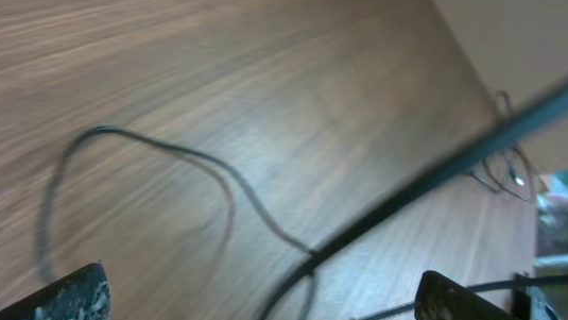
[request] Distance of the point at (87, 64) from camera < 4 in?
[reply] No.
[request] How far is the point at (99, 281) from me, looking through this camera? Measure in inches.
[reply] 3.5 in.
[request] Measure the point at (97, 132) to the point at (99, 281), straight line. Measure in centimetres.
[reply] 16.7 cm.
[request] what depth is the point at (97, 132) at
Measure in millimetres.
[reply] 226 mm.
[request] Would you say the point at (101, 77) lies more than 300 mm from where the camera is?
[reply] No.
